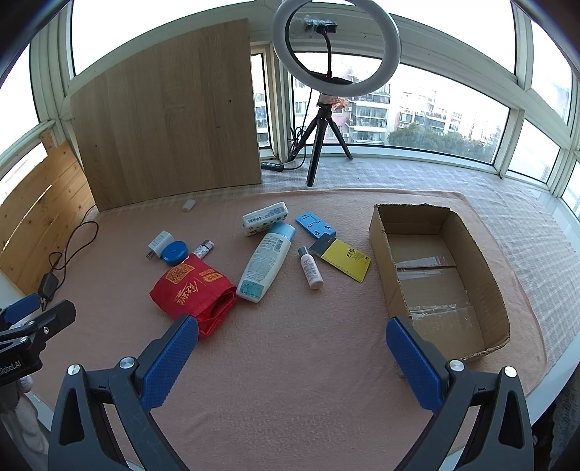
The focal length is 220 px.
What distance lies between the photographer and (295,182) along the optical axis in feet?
1.662

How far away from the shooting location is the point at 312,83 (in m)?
0.374

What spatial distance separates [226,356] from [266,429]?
0.107 metres

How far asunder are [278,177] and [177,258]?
0.309 metres

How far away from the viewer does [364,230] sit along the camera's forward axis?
1.278ft

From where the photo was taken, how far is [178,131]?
1.349 feet

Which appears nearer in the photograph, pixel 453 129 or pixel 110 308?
pixel 110 308

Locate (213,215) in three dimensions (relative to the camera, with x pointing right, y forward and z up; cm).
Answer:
(-16.0, 44.0, 7.5)

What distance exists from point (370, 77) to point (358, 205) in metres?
0.270

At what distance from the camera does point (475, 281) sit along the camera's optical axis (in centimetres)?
26.4

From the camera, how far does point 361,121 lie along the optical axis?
21.83 inches

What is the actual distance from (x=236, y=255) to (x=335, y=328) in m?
0.196

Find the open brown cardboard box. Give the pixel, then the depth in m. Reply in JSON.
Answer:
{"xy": [439, 276], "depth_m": 0.308}

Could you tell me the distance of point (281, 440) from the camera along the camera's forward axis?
183mm

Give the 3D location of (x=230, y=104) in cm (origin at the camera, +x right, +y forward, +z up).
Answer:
(-13.0, 38.8, 31.4)

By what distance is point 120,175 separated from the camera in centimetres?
45.4

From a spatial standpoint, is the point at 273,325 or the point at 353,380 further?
the point at 273,325

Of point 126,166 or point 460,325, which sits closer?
point 460,325
